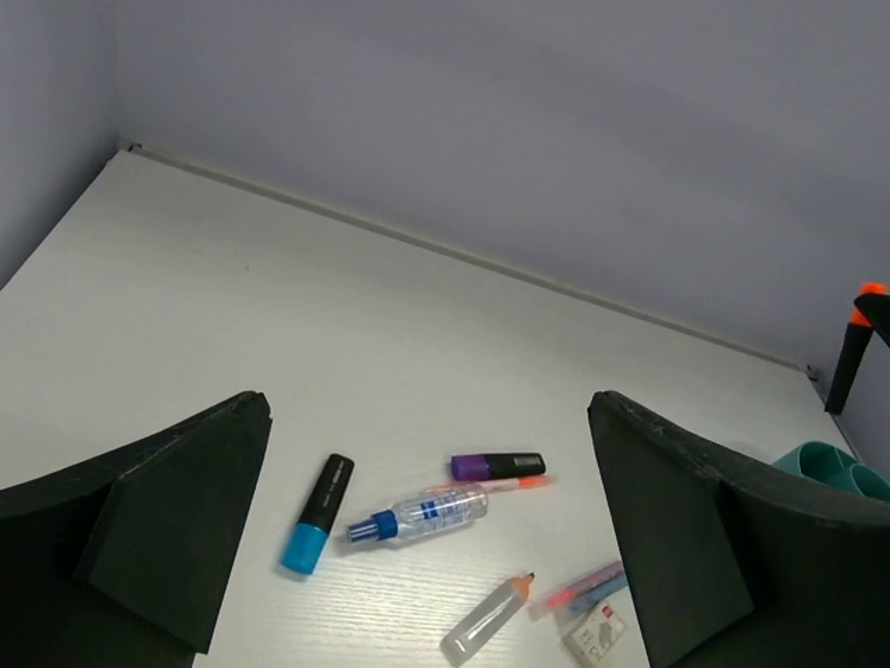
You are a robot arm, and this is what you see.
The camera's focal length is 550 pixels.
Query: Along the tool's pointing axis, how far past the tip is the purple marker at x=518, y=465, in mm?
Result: Approximately 165 millimeters
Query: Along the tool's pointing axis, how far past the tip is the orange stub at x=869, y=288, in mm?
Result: Approximately 203 millimeters
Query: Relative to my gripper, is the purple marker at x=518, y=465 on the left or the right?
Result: Right
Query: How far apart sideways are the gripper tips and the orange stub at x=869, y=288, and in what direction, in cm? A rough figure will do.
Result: Right: 32 centimeters
